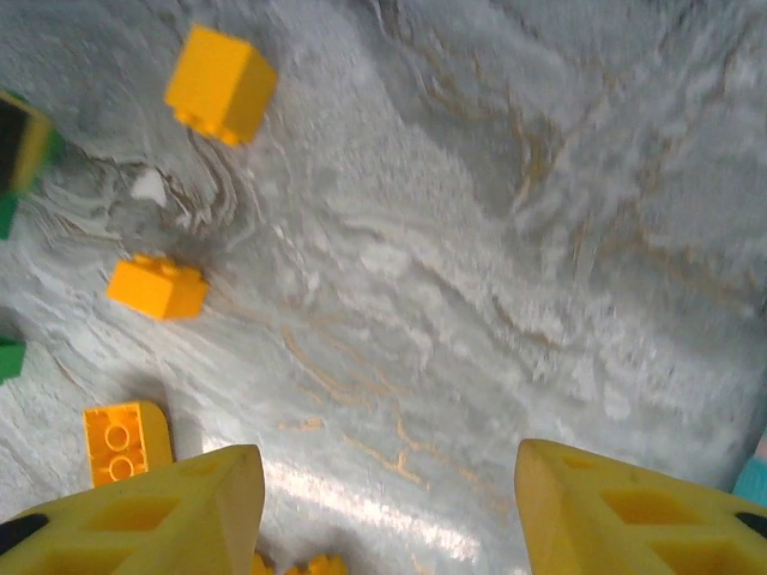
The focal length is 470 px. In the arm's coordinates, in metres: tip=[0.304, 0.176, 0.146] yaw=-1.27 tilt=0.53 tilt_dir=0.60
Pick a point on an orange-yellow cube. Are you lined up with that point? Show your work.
Orange-yellow cube: at (222, 84)
Spot straight below the gripper: (437, 377)
Offset right in the image ≈ -0.089 m
Offset up in the image ≈ 0.135 m
Image right, in the arm's axes = (cos(yaw), sin(yaw)) = (cos(-1.27), sin(-1.27)) = (0.296, -0.955)
Image up, in the arm's axes = (-sin(yaw), cos(yaw)) = (0.955, 0.296)
Move = offset right * image right + offset up * image up = -0.089 * (0.296, -0.955) + 0.135 * (0.955, 0.296) = (0.103, 0.125) m
Target = tip + move = (0.304, 0.176) + (0.103, 0.125) = (0.407, 0.301) m
Length of the move = sqrt(0.103^2 + 0.125^2) = 0.162 m
Lined up (within 0.02 m)? 0.162 >= 0.02, so no
